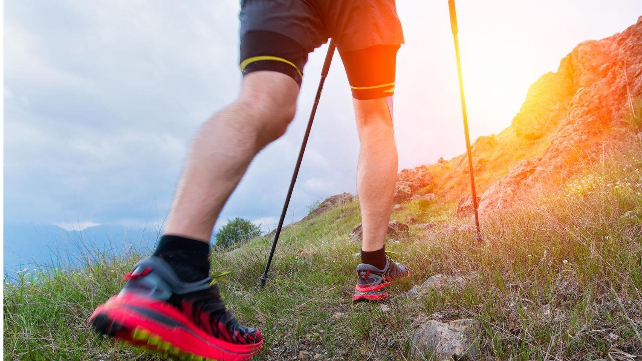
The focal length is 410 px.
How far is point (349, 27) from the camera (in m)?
0.99
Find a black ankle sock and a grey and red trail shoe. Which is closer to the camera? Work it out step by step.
Black ankle sock: pixel (185, 256), depth ~ 67.6 cm
Grey and red trail shoe: pixel (377, 280), depth ~ 112.8 cm
Compare the depths: 67.6 < 112.8
Closer to the camera: black ankle sock
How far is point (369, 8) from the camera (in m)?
0.99
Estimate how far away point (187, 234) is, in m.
0.68
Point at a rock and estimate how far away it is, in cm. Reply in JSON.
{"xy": [440, 284], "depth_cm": 102.3}
